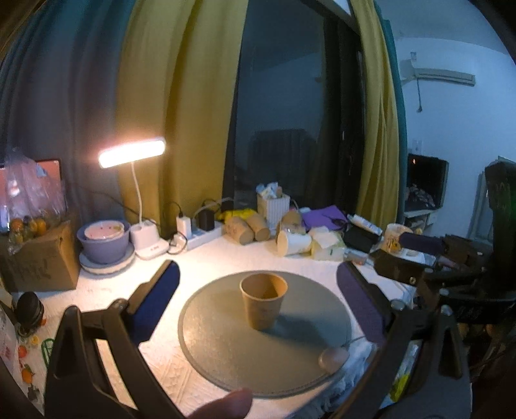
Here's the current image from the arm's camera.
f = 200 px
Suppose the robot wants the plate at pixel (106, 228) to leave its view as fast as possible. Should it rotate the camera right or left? Right
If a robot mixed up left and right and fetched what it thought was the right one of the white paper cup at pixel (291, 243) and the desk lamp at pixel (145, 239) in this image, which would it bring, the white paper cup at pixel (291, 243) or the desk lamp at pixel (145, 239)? The desk lamp
